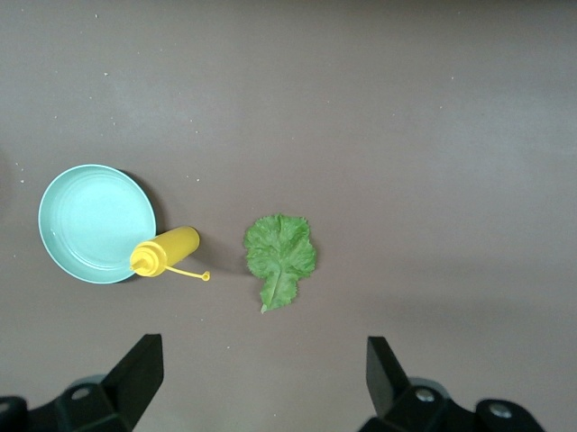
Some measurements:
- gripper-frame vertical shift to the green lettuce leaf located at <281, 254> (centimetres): 4.7 down
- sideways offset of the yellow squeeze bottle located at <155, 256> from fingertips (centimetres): 15.8 to the left
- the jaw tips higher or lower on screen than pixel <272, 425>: higher
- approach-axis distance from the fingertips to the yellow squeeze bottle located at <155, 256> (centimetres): 27.8
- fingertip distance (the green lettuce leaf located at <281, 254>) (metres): 0.405
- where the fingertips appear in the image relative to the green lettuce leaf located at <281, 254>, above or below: below
